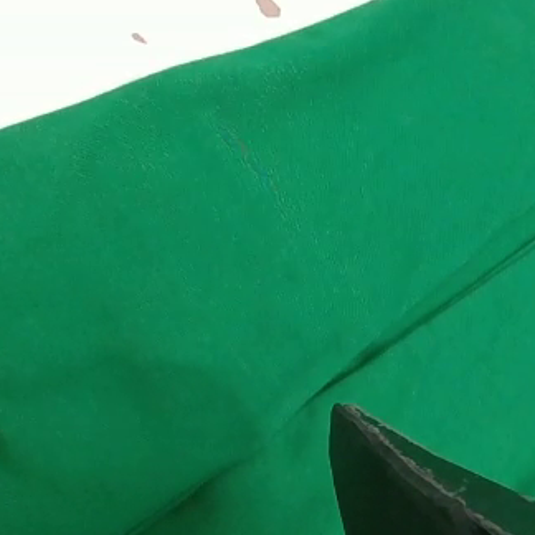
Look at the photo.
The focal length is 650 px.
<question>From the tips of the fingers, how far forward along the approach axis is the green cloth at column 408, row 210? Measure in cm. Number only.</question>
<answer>8.8</answer>
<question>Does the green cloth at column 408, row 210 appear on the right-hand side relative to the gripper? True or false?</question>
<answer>true</answer>
